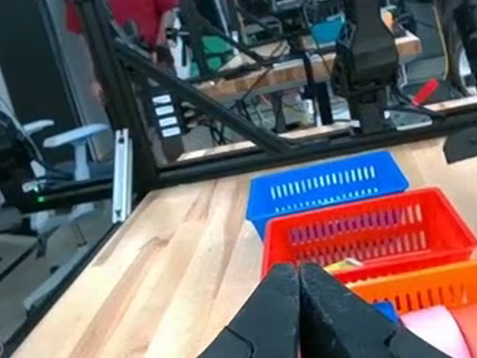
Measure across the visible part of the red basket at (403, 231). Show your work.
Real span ≈ 15.6 cm
Edge pixels: (266, 259), (462, 221)
Span in the image = sqrt((462 - 266)^2 + (259 - 221)^2) = 200 px
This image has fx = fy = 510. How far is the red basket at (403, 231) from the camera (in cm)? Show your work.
Depth = focal length * real span / span in the image = 510 * 15.6 / 200 = 39.8 cm
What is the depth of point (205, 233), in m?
0.612
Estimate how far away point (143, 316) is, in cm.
46.7
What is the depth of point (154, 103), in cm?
81.1
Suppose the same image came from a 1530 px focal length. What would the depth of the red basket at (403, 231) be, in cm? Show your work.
Depth = focal length * real span / span in the image = 1530 * 15.6 / 200 = 119.3 cm
